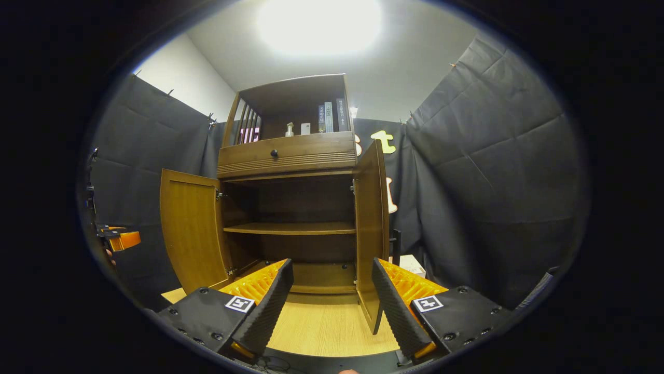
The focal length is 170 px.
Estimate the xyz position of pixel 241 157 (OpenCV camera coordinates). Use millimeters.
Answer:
(-348, -144, 558)

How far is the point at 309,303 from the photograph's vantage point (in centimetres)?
54.4

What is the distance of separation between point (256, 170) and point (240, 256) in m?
0.467

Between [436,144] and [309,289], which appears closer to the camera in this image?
[309,289]

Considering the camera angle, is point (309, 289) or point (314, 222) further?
point (314, 222)

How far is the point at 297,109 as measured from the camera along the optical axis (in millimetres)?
870

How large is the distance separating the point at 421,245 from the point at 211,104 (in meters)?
2.362

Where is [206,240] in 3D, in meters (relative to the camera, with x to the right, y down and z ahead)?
(-0.456, 0.201, 0.447)

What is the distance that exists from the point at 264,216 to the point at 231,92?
176.1 cm

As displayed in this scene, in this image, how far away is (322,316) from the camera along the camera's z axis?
44.8cm

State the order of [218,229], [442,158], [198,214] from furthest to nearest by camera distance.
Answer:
[442,158]
[218,229]
[198,214]

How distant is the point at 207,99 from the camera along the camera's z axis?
1.032 m

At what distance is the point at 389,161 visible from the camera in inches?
51.85

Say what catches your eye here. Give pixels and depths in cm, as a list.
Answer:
- small bottle [289,129]: 79.3 cm

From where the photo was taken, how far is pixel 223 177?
0.547 metres

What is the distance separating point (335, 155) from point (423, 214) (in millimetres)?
884

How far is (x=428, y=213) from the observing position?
102.2 centimetres

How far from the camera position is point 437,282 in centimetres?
79.9
